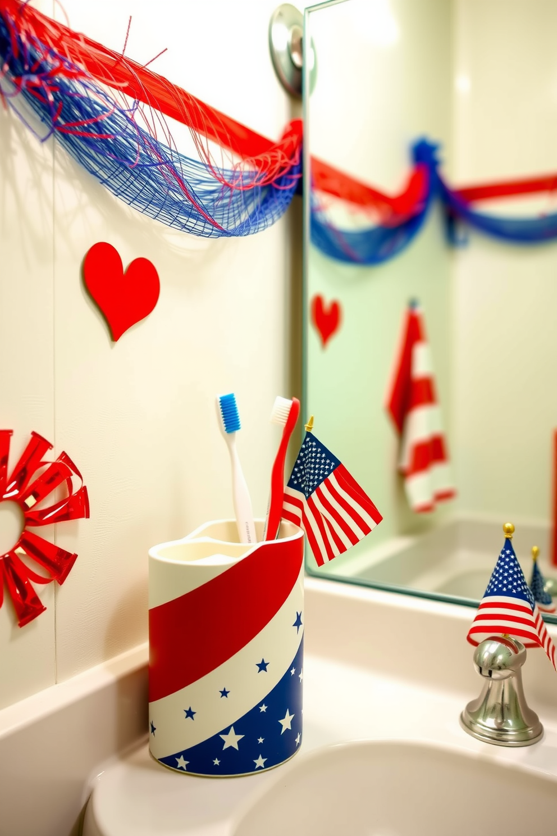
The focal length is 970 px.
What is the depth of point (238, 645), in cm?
42.5
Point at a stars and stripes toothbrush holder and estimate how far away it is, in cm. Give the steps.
Location: (226, 650)
Opposite edges: (219, 776), (231, 520)
Size in the image = sqrt((231 - 219)^2 + (776 - 520)^2) = 256 px
True size: about 11.3 cm
Distance = focal length * true size / size in the image = 970 * 11.3 / 256 = 42.8 cm
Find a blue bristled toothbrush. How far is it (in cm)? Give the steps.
Location: (238, 475)
Opposite edges: (224, 395), (248, 541)
Size in the image = sqrt((248 - 224)^2 + (541 - 395)^2) = 148 px
True size: about 7.4 cm
Distance = focal length * true size / size in the image = 970 * 7.4 / 148 = 48.5 cm
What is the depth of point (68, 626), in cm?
44.0
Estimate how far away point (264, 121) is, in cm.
56.5
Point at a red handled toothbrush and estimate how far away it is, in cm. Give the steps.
Location: (277, 476)
Opposite edges: (270, 539), (286, 400)
Size in the image = sqrt((286 - 270)^2 + (539 - 400)^2) = 140 px
True size: about 6.9 cm
Distance = focal length * true size / size in the image = 970 * 6.9 / 140 = 47.8 cm
